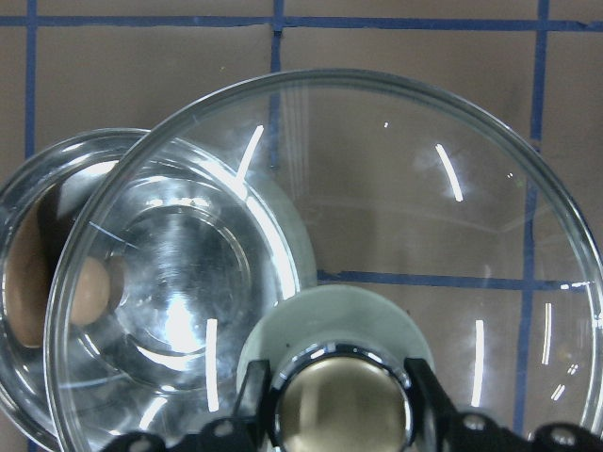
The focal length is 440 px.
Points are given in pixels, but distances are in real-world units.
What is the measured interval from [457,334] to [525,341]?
0.063m

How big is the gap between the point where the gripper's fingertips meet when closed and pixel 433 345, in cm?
28.4

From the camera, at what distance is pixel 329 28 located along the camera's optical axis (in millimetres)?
408

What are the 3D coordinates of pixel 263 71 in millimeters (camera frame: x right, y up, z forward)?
(-38, 146, 414)

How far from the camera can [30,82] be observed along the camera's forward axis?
16.95 inches

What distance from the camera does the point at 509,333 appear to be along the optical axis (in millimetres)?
410

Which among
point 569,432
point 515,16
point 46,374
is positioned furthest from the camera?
point 515,16

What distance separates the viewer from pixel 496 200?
395 millimetres

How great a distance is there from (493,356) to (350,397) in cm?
33.8

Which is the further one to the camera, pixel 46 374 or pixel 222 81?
pixel 222 81

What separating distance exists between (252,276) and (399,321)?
155 mm

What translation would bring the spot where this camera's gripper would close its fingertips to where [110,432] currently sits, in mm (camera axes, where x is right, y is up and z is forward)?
(-104, -41, 48)

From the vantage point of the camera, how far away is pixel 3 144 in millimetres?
436

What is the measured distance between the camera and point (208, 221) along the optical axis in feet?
0.932

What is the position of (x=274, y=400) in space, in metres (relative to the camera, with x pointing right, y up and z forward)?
(-0.008, -0.052, 0.129)

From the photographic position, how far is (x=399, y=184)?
0.409 meters

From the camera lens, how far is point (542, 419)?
41.2 centimetres

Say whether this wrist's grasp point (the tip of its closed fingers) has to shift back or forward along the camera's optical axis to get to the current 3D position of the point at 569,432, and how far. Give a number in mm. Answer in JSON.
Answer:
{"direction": "back", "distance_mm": 59}

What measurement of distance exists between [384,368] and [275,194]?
174 millimetres

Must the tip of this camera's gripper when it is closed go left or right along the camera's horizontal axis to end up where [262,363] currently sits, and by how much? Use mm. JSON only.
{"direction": "left", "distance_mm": 26}

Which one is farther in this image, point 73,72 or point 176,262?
point 73,72

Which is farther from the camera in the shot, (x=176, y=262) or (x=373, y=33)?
(x=373, y=33)

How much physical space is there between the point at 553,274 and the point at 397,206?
15.7 centimetres

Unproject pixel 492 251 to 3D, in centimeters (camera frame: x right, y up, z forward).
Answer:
(17.6, -2.4, 40.8)

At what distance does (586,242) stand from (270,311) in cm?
14.0

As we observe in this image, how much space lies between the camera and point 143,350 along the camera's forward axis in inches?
13.28

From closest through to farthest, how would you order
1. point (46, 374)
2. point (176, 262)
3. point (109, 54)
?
point (46, 374) → point (176, 262) → point (109, 54)
